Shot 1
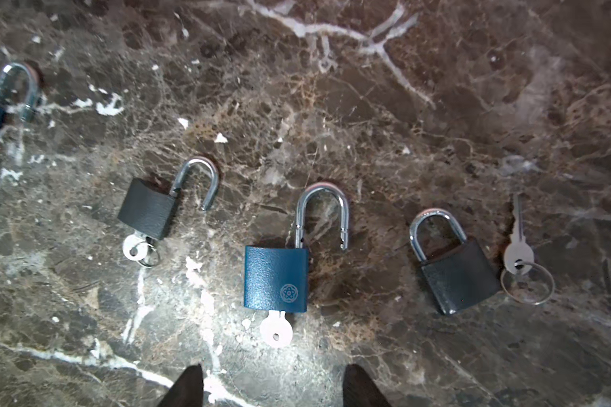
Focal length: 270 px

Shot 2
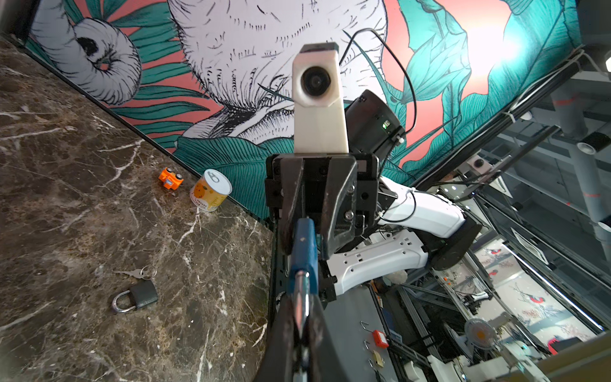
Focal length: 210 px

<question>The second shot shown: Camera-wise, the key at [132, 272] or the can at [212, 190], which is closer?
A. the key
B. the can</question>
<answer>A</answer>
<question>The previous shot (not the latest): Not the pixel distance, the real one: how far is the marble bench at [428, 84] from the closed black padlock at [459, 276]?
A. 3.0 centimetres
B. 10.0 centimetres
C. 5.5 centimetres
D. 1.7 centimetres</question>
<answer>B</answer>
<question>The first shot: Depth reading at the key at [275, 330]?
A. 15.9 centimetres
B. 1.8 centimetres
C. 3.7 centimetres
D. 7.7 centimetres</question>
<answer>A</answer>
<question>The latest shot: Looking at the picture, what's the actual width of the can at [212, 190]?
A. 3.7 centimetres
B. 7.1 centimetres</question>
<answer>B</answer>
